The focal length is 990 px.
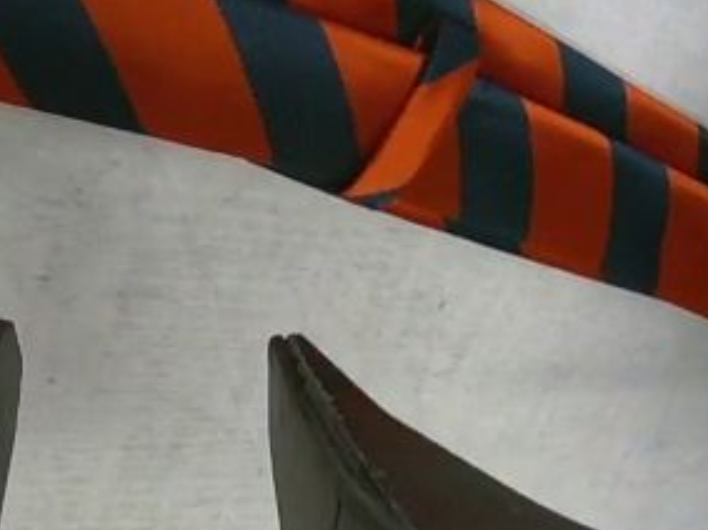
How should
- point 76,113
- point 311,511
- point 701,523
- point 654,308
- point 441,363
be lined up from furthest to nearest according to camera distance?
point 701,523, point 654,308, point 441,363, point 76,113, point 311,511

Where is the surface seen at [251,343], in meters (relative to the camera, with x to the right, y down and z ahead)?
(-0.026, 0.019, 0.244)

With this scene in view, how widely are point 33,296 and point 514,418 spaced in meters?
0.156

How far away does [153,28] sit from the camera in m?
0.193

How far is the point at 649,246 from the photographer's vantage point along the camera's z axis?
0.287 metres

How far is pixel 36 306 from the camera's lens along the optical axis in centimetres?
21.0

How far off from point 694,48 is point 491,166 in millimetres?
73

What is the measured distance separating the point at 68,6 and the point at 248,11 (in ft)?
0.125

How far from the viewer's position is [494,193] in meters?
0.251

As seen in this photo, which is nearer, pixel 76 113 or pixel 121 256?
pixel 76 113

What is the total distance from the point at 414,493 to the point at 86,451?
0.532 ft

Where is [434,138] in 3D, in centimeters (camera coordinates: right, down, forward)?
(1.8, -2.9, 23.2)

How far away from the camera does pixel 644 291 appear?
0.985 feet

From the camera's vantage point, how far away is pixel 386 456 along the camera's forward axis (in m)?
0.096

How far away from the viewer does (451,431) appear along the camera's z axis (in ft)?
0.965

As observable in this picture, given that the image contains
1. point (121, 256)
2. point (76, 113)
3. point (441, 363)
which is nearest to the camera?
point (76, 113)

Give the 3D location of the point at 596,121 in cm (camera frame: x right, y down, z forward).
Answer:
(6.1, -3.7, 26.6)

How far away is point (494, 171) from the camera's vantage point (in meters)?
0.247

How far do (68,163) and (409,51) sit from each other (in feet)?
0.264

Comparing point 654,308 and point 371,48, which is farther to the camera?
point 654,308

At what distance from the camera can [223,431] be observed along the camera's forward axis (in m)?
0.251

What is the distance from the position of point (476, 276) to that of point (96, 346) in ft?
0.346

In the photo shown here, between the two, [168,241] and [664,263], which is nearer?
[168,241]
